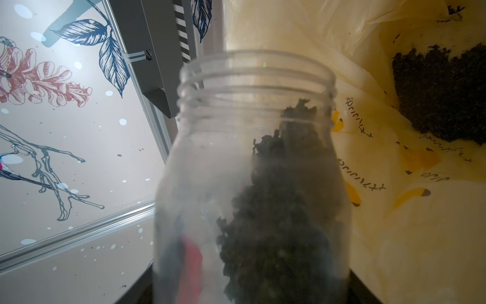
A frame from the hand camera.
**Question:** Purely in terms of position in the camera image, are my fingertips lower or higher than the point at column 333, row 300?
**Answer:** higher

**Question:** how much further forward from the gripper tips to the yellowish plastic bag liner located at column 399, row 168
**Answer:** ~11.7 cm

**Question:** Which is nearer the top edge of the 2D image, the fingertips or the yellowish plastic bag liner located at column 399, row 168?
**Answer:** the yellowish plastic bag liner located at column 399, row 168

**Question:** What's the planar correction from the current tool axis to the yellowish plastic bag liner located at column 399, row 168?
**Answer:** 19.6 cm right / 2.9 cm down

